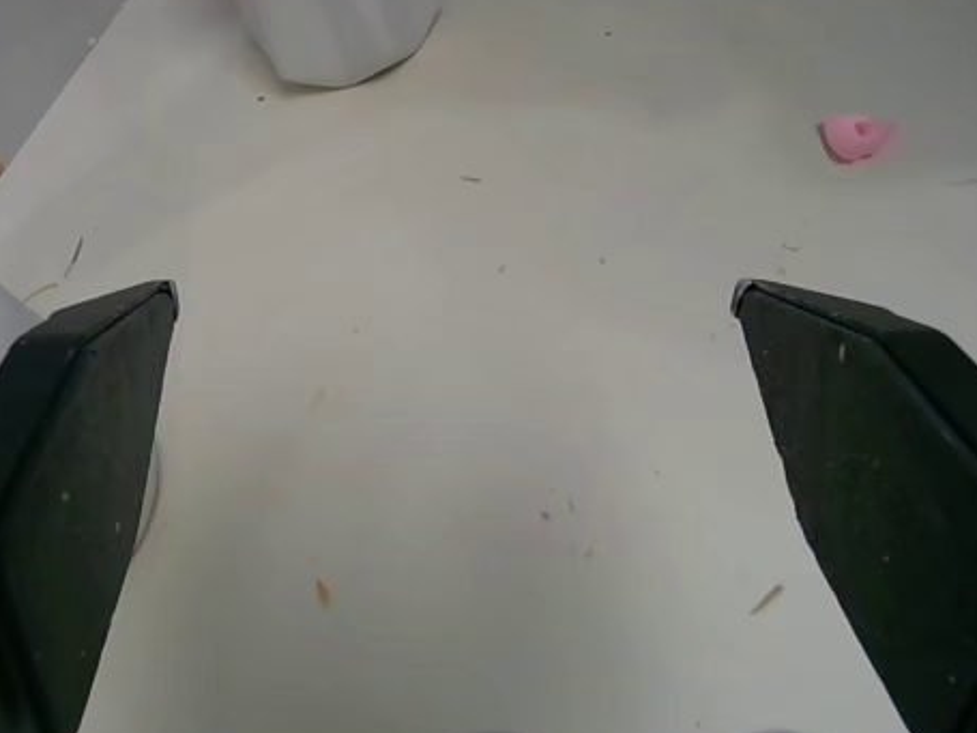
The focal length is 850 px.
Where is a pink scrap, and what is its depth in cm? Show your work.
Location: (851, 134)
Endpoints: (826, 144), (889, 128)
Size in the image = √((889 − 826)² + (144 − 128)²) = 65 px
Actual size ≈ 1.8 cm
Distance = focal length × actual size ÷ size in the image = 850 × 1.8 ÷ 65 = 23.5 cm
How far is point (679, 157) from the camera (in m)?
0.256
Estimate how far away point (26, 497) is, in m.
0.065
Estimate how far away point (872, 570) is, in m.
0.078
